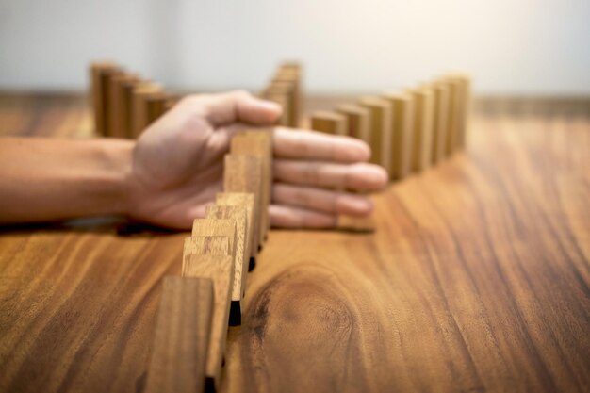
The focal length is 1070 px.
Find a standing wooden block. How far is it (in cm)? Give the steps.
Location: (266, 157)
Edge pixels: (252, 131), (266, 237)
Span in pixels = √((266 - 252)² + (237 - 131)²) = 107 px
True span ≈ 7.0 cm
Distance = focal length × true span / span in pixels = 1070 × 7.0 / 107 = 70.0 cm
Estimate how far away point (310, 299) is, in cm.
60.1
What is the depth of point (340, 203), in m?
0.718
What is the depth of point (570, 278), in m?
0.631
